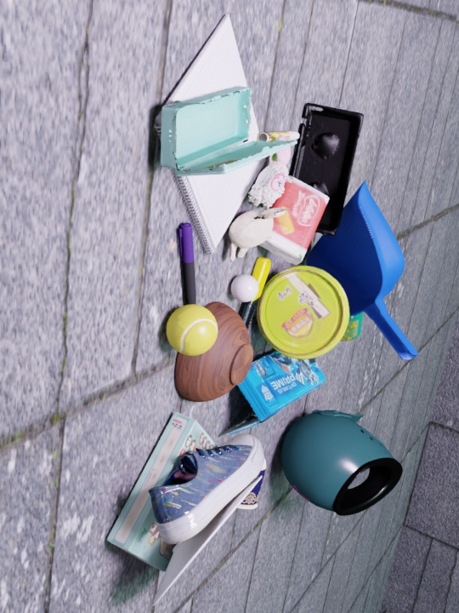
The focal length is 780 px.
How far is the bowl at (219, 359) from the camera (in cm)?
109.8
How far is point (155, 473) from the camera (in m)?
1.08
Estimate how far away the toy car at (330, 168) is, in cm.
122.4
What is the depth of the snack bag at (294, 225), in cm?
116.6
